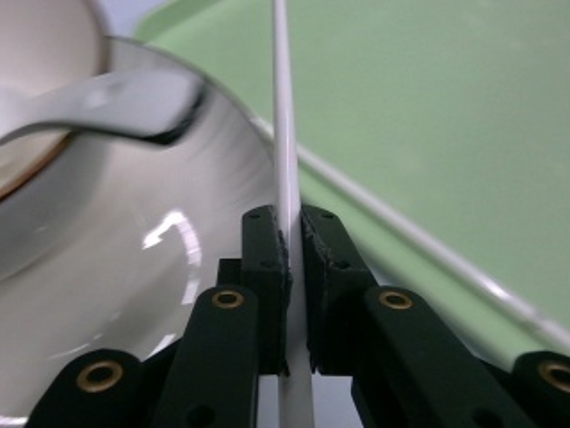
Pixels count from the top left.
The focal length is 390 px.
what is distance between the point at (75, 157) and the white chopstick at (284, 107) 69 millimetres
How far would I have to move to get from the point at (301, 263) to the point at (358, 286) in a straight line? 19 millimetres
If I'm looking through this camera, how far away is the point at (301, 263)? 91 millimetres
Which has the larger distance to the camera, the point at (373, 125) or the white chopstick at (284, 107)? the point at (373, 125)
